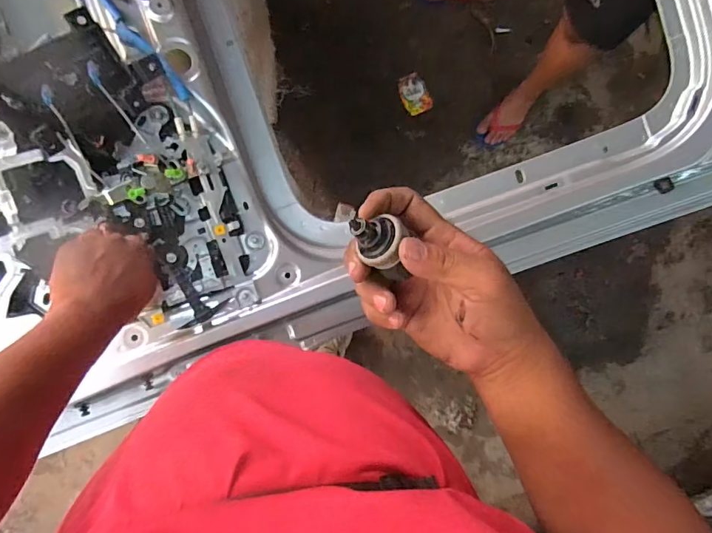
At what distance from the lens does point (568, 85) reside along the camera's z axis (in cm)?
147.2

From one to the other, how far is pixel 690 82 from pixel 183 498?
30.58 inches

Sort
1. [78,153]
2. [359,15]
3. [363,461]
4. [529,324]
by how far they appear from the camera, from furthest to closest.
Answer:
[359,15]
[78,153]
[529,324]
[363,461]

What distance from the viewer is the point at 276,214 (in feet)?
2.138

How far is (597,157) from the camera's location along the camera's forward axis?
65.3 centimetres

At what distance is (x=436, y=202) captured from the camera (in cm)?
67.9

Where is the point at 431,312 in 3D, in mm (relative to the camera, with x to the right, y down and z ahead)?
(58, 35, 349)

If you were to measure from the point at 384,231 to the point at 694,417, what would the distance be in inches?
72.03

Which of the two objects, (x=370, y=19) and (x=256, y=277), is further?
(x=370, y=19)

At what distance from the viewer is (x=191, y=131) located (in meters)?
0.591

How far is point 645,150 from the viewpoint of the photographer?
0.650 meters

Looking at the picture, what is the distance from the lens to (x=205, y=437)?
304 millimetres

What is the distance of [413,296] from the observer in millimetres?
351

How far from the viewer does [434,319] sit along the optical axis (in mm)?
348

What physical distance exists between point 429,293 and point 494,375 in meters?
0.079

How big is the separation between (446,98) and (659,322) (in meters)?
1.061

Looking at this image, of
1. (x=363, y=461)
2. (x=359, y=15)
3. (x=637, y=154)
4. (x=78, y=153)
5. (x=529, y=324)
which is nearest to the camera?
(x=363, y=461)

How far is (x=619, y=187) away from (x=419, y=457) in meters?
0.535

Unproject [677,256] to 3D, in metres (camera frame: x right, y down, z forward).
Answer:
(1.083, -0.032, 1.523)

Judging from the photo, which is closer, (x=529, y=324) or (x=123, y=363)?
(x=529, y=324)

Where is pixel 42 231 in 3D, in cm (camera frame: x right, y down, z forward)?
(-38.7, -4.4, 55.5)

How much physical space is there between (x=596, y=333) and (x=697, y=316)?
386 mm
